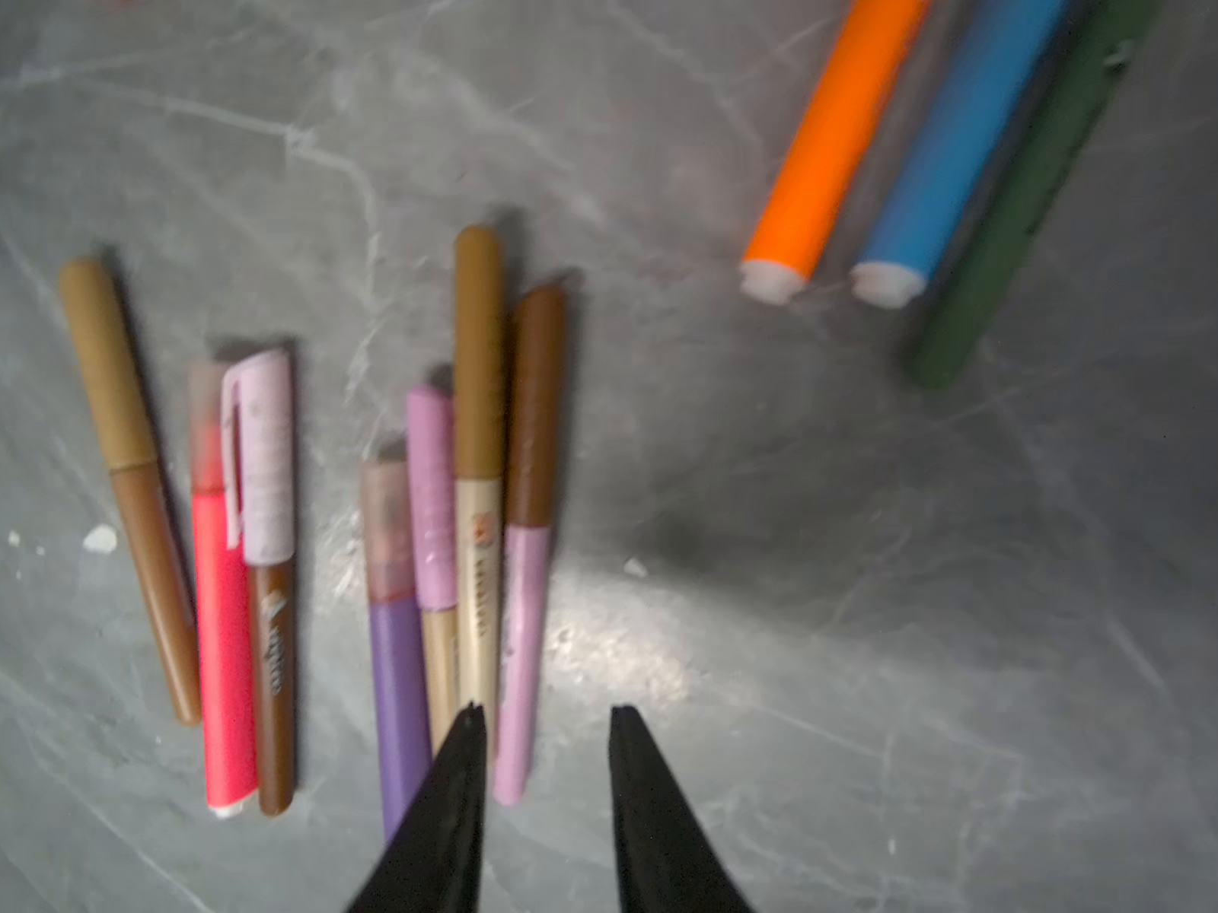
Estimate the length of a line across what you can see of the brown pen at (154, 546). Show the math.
Real span ≈ 13.8 cm
Edges: (79, 259), (200, 719)
Span in pixels = √((200 − 79)² + (719 − 259)²) = 476 px
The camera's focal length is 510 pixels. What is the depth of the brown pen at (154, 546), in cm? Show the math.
Distance = focal length × real span ÷ span in pixels = 510 × 13.8 ÷ 476 = 14.8 cm
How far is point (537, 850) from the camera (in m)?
0.16
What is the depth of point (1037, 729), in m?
0.13
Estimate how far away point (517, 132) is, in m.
0.14
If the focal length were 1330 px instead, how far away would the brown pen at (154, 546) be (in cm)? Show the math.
Distance = focal length × real span ÷ span in pixels = 1330 × 13.8 ÷ 476 = 38.6 cm
